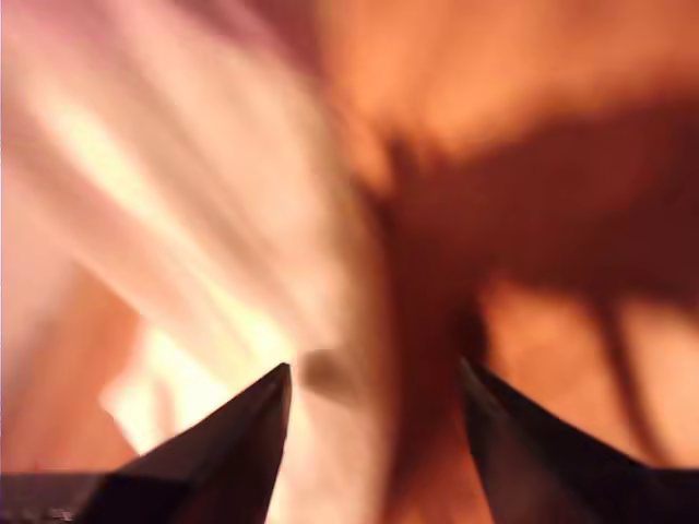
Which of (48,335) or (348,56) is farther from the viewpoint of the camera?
(48,335)

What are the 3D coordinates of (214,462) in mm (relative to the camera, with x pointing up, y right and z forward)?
(-32, -25, 83)

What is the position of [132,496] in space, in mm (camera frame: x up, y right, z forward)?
(-28, -28, 61)

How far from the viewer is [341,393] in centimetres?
21.4

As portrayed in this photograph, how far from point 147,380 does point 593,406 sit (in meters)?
0.298

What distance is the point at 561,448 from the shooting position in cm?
8.5

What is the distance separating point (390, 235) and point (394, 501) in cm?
11.4

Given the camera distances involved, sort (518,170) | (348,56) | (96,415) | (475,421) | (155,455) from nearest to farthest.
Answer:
(155,455), (475,421), (518,170), (348,56), (96,415)

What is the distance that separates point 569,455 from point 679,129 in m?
0.129

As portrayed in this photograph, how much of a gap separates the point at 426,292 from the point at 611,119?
0.093 metres

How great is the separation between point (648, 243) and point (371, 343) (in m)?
0.111

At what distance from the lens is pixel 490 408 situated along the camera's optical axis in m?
0.104

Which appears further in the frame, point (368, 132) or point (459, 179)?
point (368, 132)

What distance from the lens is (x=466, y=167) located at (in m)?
0.216

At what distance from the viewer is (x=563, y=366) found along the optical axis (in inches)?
6.26

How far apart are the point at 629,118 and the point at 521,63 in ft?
0.201

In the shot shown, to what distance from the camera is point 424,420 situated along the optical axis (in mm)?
185

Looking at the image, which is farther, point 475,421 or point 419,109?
point 419,109

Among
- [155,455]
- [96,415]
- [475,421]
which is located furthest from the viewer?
[96,415]

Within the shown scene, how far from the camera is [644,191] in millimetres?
161

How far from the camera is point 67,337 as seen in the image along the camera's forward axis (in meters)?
0.493

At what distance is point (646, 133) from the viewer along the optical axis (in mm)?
167

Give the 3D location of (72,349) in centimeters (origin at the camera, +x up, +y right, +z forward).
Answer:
(-7.5, -27.4, 47.1)
